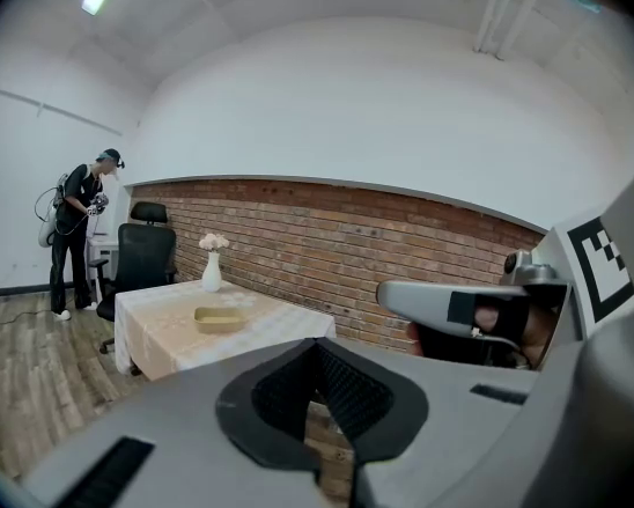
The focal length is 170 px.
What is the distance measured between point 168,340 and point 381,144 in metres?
1.18

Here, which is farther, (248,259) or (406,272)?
(248,259)

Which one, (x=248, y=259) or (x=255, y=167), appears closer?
(x=255, y=167)

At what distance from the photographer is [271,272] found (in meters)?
1.09

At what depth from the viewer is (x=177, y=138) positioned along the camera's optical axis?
116.3cm

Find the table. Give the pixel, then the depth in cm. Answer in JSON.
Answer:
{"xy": [264, 335], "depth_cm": 55.7}

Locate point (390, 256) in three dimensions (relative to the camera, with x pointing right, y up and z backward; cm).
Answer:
(40.1, -1.3, -91.7)

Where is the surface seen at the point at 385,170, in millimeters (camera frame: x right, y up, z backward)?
(338, 408, -780)

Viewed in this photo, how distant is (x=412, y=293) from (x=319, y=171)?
0.88 m

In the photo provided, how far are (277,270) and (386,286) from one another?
1.00m

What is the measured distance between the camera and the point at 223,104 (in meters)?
1.02

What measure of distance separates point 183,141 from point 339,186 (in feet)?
4.70

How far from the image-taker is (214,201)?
3.958 feet

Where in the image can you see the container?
(218, 319)

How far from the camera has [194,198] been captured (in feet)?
4.15

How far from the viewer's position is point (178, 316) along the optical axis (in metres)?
0.51

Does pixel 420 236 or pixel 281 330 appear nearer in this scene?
pixel 281 330

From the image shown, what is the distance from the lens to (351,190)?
961 mm

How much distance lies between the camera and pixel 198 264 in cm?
125.4
